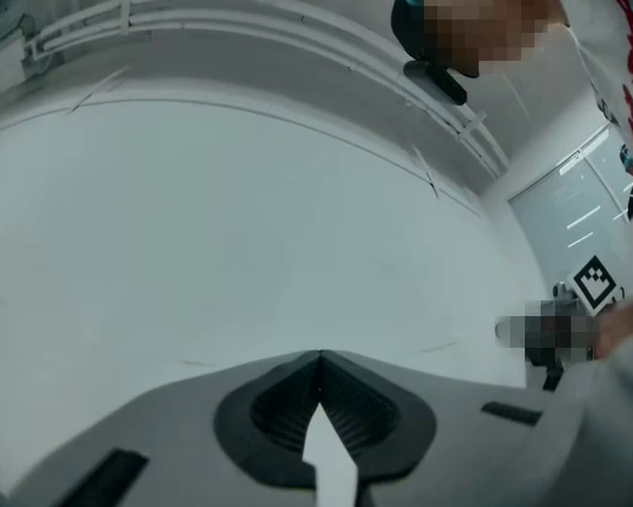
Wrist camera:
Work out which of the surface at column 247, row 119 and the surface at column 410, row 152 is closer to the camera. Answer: The surface at column 247, row 119
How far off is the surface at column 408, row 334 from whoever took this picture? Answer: 54.7 centimeters
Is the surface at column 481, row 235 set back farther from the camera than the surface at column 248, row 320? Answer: Yep
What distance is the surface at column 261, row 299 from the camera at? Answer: 43.2 centimeters
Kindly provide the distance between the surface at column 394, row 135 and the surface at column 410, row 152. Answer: 21.5 centimeters
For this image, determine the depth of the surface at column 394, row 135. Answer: 143.6 centimeters
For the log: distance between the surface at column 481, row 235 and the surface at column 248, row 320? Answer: 182.8 centimeters
